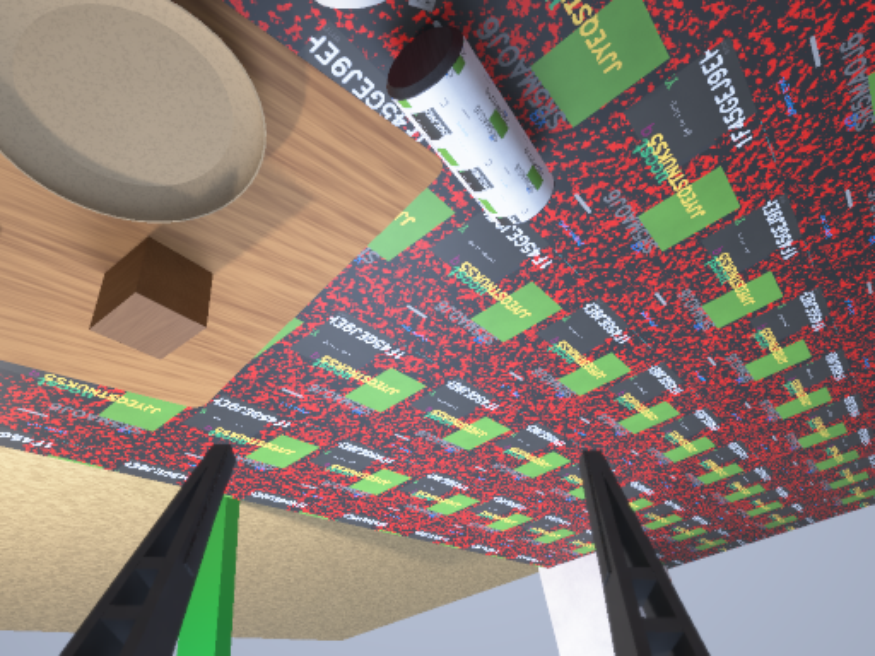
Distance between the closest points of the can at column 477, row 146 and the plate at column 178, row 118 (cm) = 8 centimeters
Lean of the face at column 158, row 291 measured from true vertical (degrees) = 1 deg
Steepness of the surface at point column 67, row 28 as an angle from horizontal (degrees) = 0 deg
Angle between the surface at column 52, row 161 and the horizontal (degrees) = 27 deg
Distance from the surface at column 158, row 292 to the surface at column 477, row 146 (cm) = 25 centimeters
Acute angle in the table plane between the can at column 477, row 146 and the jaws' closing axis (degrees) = 57 deg
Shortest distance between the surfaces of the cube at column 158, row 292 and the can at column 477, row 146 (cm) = 22 centimeters
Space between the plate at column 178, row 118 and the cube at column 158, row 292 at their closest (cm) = 3 centimeters
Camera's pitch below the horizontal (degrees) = 37 deg
